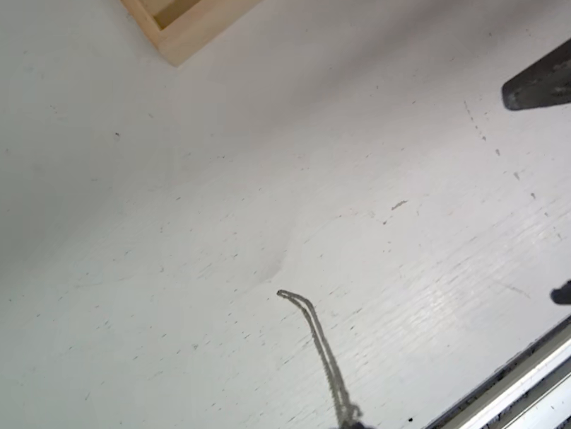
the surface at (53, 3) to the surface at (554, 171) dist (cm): 31.7
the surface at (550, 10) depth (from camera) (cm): 27.6
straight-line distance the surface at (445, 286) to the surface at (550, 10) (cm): 17.8
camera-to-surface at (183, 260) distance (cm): 29.6
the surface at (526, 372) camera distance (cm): 28.9
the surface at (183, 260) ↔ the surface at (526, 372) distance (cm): 22.3
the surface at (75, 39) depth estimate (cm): 29.2
